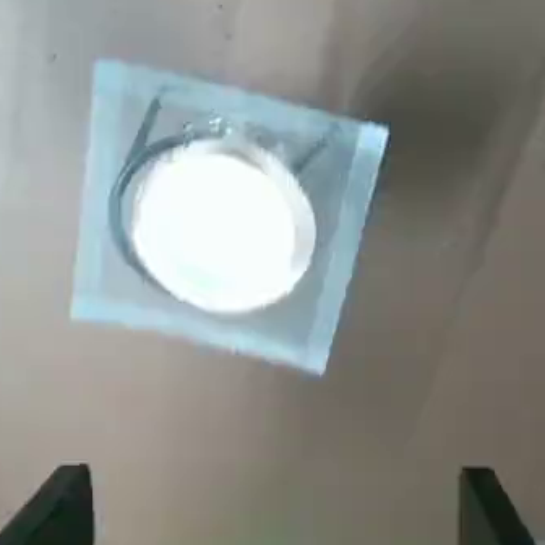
quick check: the cup at column 218, row 223 left or right of the tool tip
Format: JSON
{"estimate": "left"}
Still short of the cup at column 218, row 223 after the jaws advance 8 cm straight ahead? Format: JSON
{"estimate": true}
What's the tool-frame vertical offset between the gripper's line and the cup at column 218, row 223? Answer in cm. Format: JSON Positive means down.
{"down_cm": -5.3}
